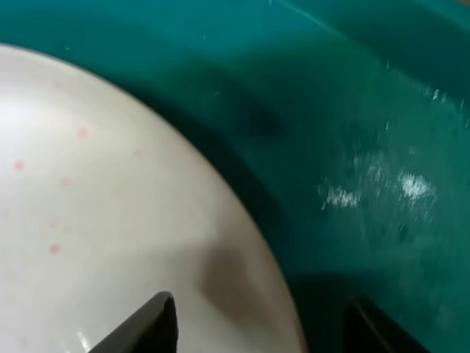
From the wrist camera view, how far is the white plate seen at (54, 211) from the fingertips? Round it.
approx 0.07 m
